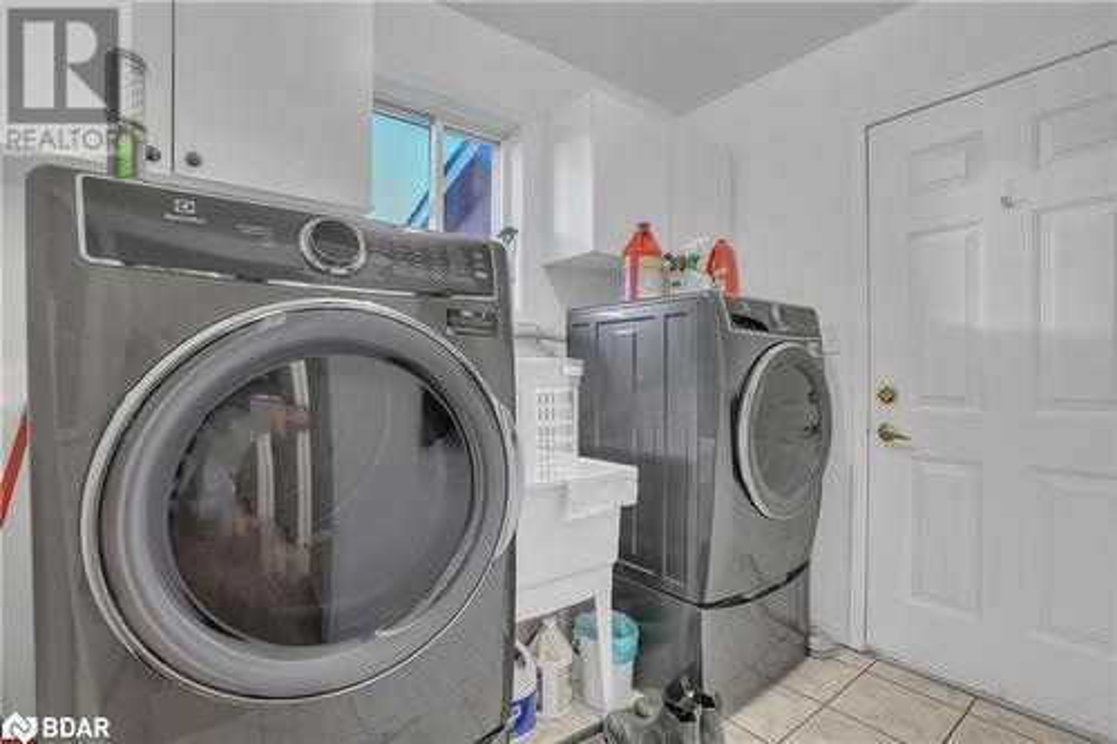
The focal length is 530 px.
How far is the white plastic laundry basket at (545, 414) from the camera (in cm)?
134.3
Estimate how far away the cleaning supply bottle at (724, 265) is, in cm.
218.4
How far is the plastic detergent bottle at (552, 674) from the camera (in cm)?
156.9
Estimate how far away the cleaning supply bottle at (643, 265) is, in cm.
205.7
